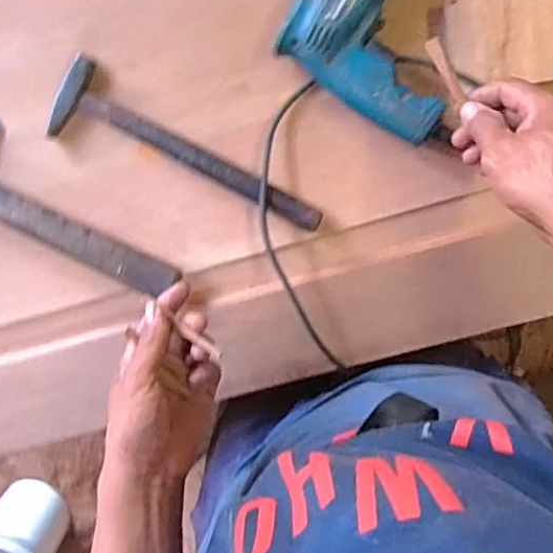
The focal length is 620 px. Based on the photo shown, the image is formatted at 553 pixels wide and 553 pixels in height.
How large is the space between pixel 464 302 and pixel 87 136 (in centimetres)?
41.6

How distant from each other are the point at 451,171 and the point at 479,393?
0.209 m

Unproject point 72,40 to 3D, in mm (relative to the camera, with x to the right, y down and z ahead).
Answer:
(-210, -244, 604)

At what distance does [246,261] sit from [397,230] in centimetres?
15.6

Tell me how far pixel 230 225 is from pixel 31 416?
0.317 m

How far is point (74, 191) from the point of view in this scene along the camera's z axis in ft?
2.063

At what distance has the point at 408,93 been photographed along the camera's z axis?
21.75 inches

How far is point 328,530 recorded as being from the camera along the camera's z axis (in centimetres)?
35.4

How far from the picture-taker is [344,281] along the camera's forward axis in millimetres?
636

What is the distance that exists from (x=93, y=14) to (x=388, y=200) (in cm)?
35.4

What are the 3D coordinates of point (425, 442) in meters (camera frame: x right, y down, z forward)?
(0.103, 0.113, 0.457)

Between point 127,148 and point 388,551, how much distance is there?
459 millimetres

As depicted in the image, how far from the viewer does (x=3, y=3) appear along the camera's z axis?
23.86 inches

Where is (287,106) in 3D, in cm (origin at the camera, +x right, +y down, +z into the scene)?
(1.0, -17.3, 60.7)

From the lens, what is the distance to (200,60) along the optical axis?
605 millimetres

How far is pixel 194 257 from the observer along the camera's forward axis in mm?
640

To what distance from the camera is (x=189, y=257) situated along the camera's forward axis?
0.639 meters

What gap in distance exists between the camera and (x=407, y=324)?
645 millimetres
